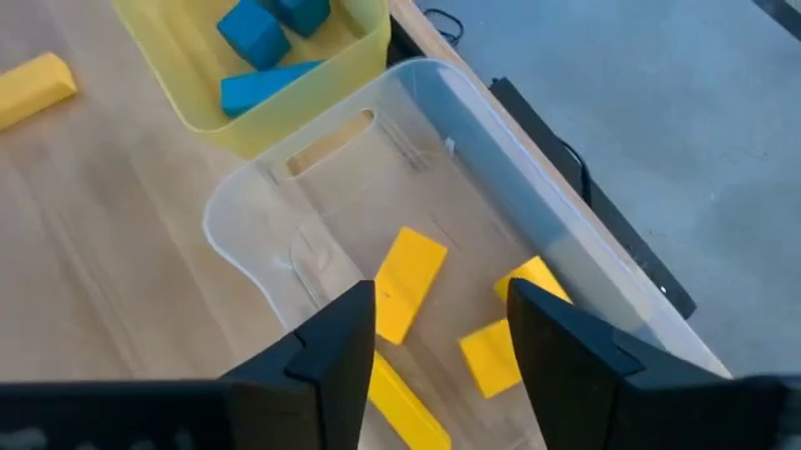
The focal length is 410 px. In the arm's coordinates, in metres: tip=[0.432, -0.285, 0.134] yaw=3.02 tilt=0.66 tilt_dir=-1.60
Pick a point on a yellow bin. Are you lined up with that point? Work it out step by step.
Yellow bin: at (270, 75)
Where the gripper would land if lowered vertically: (444, 324)
Error right in the picture ≈ -0.109 m
Error up in the picture ≈ 0.156 m
Picture right, in the arm's axes = (cos(yaw), sin(yaw)) = (cos(3.02), sin(3.02)) = (-0.993, 0.121)
Picture up, in the arm's axes = (-sin(yaw), cos(yaw)) = (-0.121, -0.993)
Move = error right × picture right + error up × picture up = -0.109 × (-0.993, 0.121) + 0.156 × (-0.121, -0.993) = (0.089, -0.168) m
Target = tip + move = (0.432, -0.285) + (0.089, -0.168) = (0.521, -0.453) m
Distance to move = √(0.089² + (-0.168)²) = 0.190 m
Lined up (within 0.02 m)? 0.190 ≥ 0.02, so no
